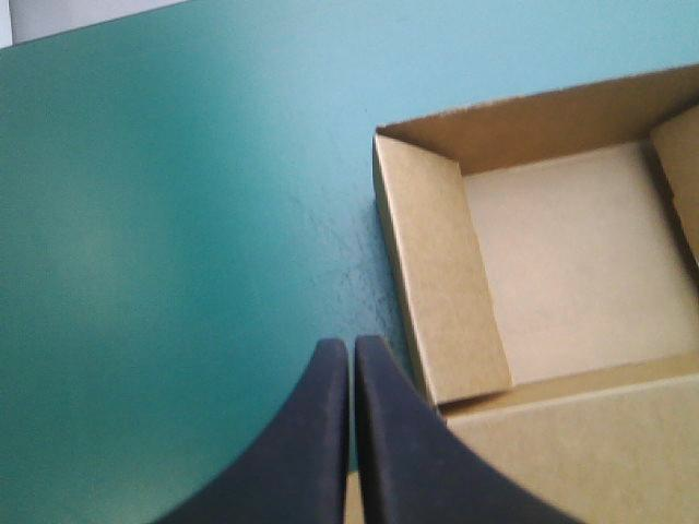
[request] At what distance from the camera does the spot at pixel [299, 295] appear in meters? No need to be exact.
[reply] About 0.43 m.
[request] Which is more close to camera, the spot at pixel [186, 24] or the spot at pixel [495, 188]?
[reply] The spot at pixel [495, 188].
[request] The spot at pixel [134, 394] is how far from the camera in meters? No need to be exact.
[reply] About 0.42 m.
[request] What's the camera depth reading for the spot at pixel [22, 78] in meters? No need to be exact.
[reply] About 0.53 m.
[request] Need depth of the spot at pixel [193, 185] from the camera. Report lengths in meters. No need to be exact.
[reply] About 0.48 m.
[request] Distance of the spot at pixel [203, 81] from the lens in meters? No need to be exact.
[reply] About 0.51 m.
